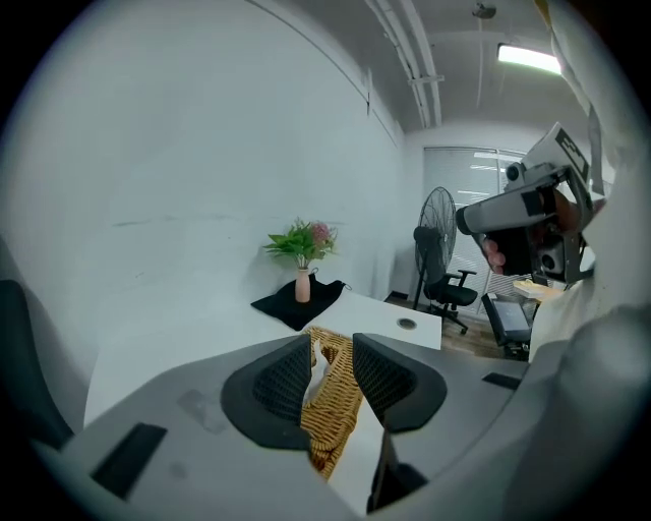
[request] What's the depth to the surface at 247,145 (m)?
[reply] 0.404
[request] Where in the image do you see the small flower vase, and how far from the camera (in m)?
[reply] 301,284, 0.556 m
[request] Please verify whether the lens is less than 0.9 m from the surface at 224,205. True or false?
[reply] True.
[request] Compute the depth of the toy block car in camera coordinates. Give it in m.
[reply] Not visible.
